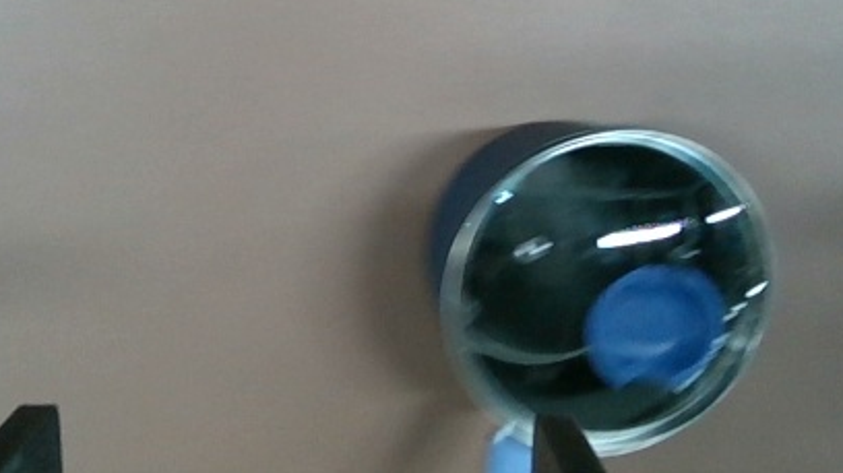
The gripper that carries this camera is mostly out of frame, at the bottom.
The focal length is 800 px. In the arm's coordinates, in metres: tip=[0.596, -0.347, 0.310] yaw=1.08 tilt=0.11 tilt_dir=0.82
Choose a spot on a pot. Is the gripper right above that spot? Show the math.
Pot: pixel (548, 250)
Going straight down, the gripper lands at: (276, 201)
Error right in the picture ≈ 0.148 m
Error up in the picture ≈ -0.024 m
Picture right, in the arm's axes = (cos(yaw), sin(yaw)) = (cos(1.08), sin(1.08)) = (0.471, 0.882)
Picture up, in the arm's axes = (-sin(yaw), cos(yaw)) = (-0.882, 0.471)
Move = error right × picture right + error up × picture up = 0.148 × (0.471, 0.882) + (-0.024) × (-0.882, 0.471) = (0.091, 0.119) m
New position = tip + move = (0.596, -0.347) + (0.091, 0.119) = (0.687, -0.228) m
Distance to move = √(0.091² + 0.119²) = 0.150 m
Lined up (within 0.02 m)? 0.150 ≥ 0.02, so no
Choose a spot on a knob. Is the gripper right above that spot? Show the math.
Knob: pixel (658, 329)
Going straight down, the gripper lands at: (276, 201)
Error right in the picture ≈ 0.170 m
Error up in the picture ≈ -0.043 m
Picture right, in the arm's axes = (cos(yaw), sin(yaw)) = (cos(1.08), sin(1.08)) = (0.471, 0.882)
Picture up, in the arm's axes = (-sin(yaw), cos(yaw)) = (-0.882, 0.471)
Move = error right × picture right + error up × picture up = 0.170 × (0.471, 0.882) + (-0.043) × (-0.882, 0.471) = (0.118, 0.130) m
New position = tip + move = (0.596, -0.347) + (0.118, 0.130) = (0.714, -0.217) m
Distance to move = √(0.118² + 0.130²) = 0.176 m
Lined up (within 0.02 m)? 0.176 ≥ 0.02, so no
